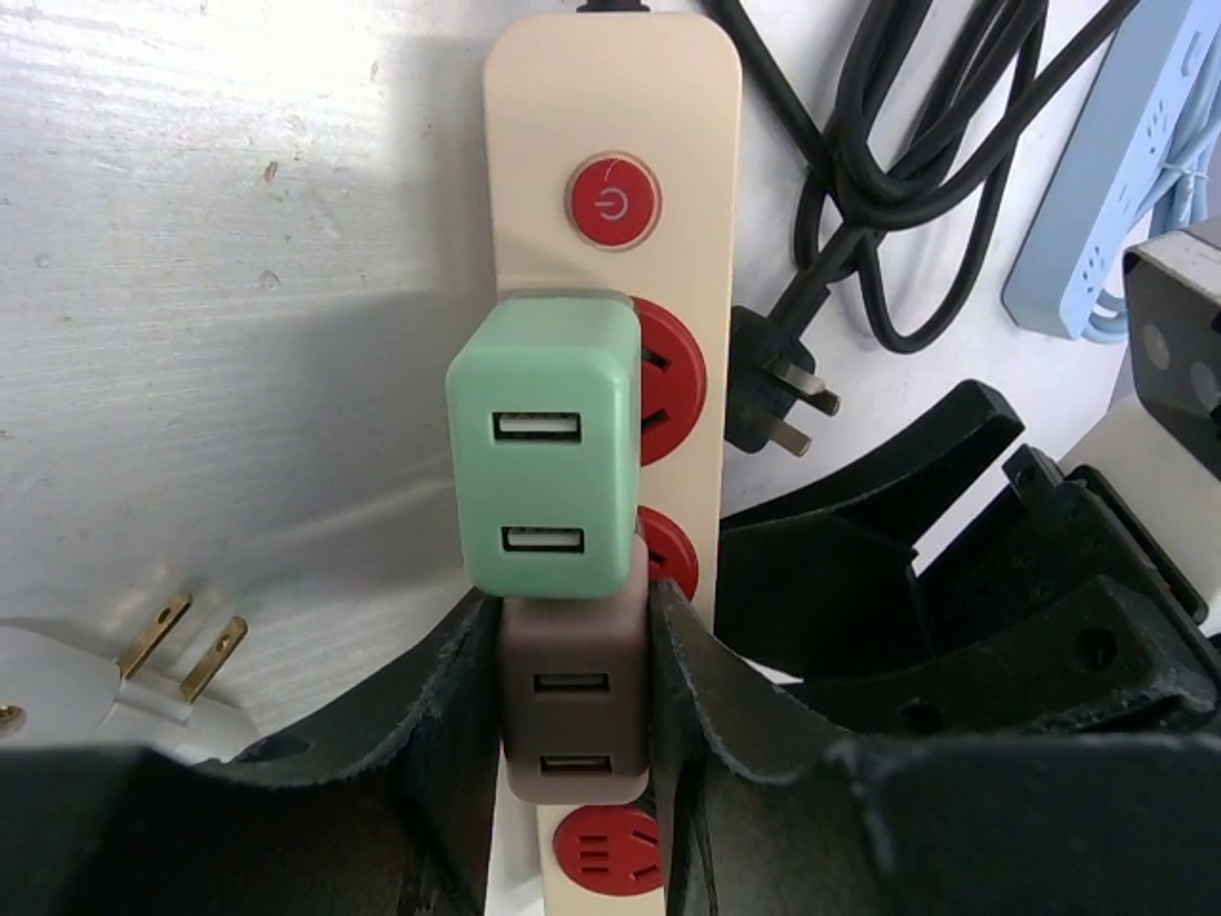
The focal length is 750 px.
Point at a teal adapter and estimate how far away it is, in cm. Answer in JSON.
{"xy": [544, 382], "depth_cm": 10.6}
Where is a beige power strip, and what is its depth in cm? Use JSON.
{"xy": [613, 105], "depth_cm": 12.0}
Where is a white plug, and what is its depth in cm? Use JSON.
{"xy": [65, 695], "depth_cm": 12.3}
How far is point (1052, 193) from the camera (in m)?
0.337
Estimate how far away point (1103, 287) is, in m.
0.384
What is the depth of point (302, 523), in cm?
15.3
